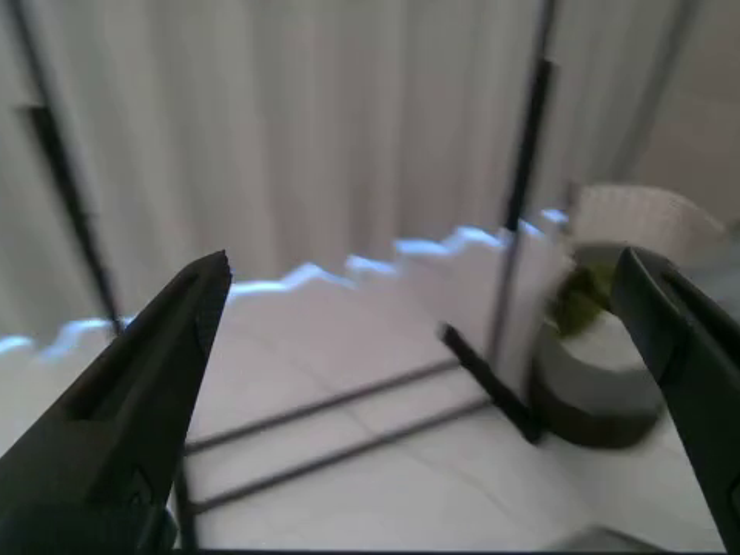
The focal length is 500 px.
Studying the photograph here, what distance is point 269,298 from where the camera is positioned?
4.936 feet

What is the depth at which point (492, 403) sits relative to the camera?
3.852 ft

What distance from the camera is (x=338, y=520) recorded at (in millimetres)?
941

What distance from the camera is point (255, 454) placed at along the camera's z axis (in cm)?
105.8

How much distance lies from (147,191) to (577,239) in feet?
3.435

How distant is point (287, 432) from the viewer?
1.103 metres

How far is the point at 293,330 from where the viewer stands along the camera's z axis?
1389 mm

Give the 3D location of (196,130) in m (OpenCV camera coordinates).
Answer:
(-0.417, -0.355, 1.214)

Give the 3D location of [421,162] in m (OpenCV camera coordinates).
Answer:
(0.160, -0.350, 1.527)

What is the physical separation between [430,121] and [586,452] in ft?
3.183

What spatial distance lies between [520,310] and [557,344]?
61.0cm

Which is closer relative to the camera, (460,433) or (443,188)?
(460,433)

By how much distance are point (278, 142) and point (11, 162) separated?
1.947 ft

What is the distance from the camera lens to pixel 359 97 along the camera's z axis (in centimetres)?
132.1

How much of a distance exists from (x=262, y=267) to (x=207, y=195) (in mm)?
286

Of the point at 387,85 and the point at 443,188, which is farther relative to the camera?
the point at 443,188

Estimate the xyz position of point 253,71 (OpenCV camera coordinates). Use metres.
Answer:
(-0.275, -0.489, 1.191)

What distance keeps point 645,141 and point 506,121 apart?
53.9cm

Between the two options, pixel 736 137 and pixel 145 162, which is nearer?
pixel 145 162

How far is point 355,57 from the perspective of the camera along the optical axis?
1261 mm

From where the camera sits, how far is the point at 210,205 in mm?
1335

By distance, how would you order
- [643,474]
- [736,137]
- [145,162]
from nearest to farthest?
1. [643,474]
2. [145,162]
3. [736,137]

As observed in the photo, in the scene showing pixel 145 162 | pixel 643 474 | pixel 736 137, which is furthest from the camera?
pixel 736 137
